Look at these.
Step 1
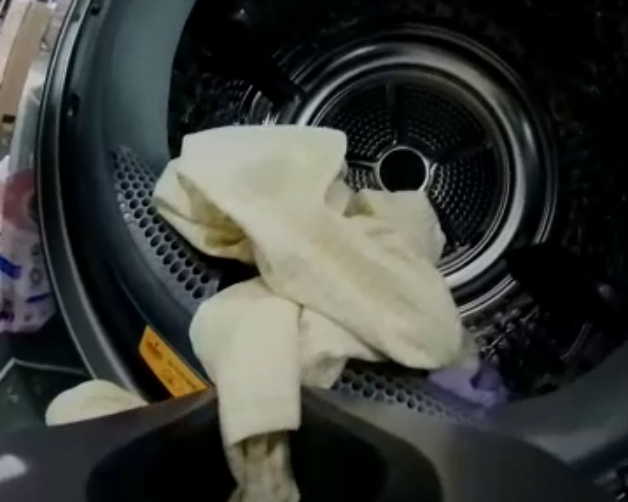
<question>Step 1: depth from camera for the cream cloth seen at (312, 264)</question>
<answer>That's 13.0 centimetres.</answer>
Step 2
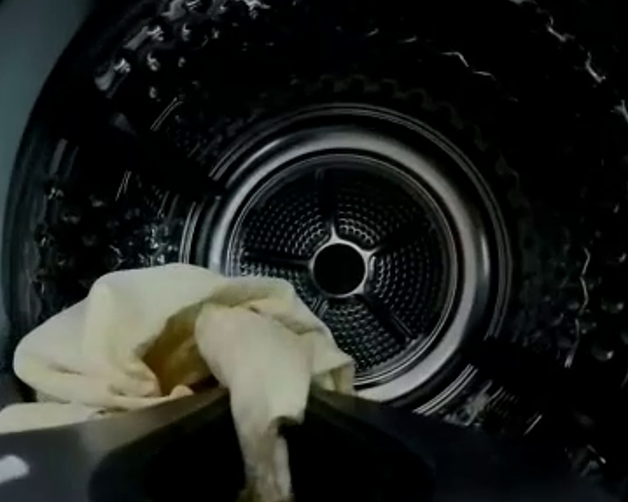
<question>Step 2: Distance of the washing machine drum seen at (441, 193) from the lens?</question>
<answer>Roughly 45.7 centimetres.</answer>
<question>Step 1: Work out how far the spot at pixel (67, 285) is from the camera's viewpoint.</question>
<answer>It's roughly 12.0 centimetres from the lens.</answer>
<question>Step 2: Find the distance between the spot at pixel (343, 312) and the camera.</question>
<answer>Approximately 46.4 centimetres.</answer>
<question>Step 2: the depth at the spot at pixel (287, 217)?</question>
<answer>About 48.0 centimetres from the camera.</answer>
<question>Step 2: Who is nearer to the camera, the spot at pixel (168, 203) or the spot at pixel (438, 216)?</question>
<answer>That's the spot at pixel (168, 203).</answer>
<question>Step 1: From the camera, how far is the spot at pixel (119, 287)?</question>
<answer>Around 12.3 centimetres.</answer>
